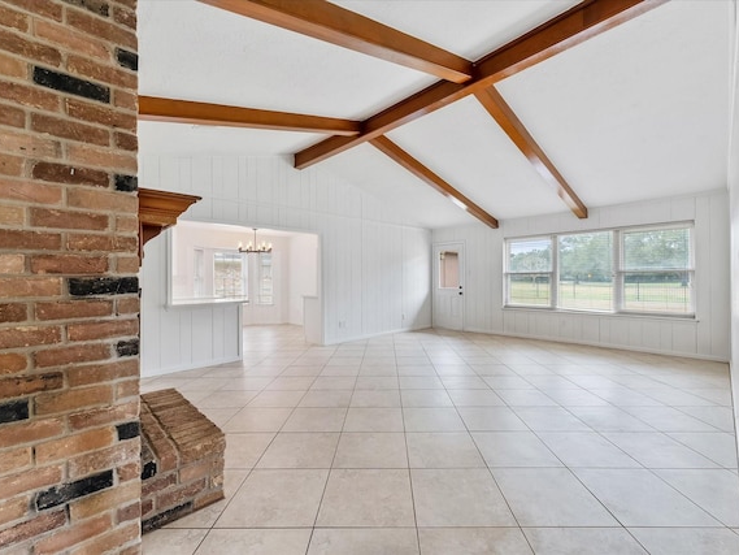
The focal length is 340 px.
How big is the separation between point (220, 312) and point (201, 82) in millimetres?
3028

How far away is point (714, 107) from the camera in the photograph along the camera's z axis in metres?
3.11

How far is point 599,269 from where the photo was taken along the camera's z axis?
5.64 m

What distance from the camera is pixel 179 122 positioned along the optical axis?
3356mm

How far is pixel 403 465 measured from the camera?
2.16 meters

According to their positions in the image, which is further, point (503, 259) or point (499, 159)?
point (503, 259)

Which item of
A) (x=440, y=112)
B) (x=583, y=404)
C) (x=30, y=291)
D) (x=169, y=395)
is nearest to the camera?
(x=30, y=291)

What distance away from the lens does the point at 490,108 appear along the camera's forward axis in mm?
3546

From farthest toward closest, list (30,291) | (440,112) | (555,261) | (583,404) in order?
(555,261) → (440,112) → (583,404) → (30,291)

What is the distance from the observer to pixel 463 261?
7.53 m

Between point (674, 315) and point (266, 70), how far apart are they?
6.15m

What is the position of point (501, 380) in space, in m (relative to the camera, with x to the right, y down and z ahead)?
(1.55, 1.19, 3.89)

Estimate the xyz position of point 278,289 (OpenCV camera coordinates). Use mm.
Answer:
(-2410, 315, 9167)

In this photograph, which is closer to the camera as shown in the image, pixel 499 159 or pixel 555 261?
pixel 499 159

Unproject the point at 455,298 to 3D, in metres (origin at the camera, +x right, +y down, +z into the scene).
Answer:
(1.97, 0.48, 7.68)

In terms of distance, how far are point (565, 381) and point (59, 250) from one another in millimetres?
4397

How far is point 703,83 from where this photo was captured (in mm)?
2889

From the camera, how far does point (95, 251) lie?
3.64 ft

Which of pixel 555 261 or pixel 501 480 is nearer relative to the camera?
pixel 501 480

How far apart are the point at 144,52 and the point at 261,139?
2.21 metres

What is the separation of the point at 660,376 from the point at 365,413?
11.8ft

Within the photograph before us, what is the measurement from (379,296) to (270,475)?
5057 mm

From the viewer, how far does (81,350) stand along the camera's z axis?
1.08 metres
